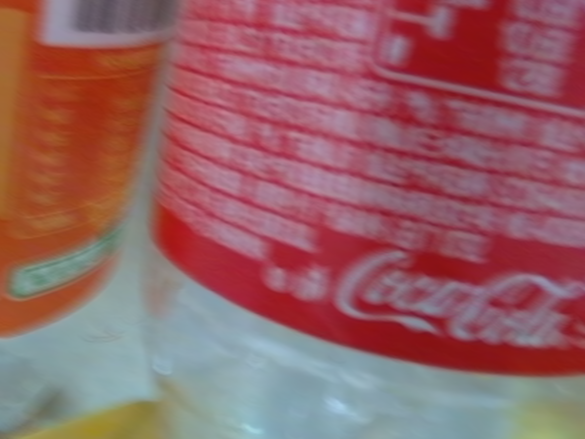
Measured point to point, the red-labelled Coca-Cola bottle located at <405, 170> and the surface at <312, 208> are 0.4 inches apart.
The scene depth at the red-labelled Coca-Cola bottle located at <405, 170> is 2.0 inches.
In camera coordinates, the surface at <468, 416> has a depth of 2.3 inches.
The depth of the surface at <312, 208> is 2.2 inches.
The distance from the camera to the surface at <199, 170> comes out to 2.4 inches.
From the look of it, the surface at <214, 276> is 2.5 inches from the camera.
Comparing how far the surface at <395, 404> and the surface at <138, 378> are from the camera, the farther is the surface at <138, 378>.
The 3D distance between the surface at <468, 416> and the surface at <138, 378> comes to 3.8 inches.
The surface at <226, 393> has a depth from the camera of 2.6 inches.
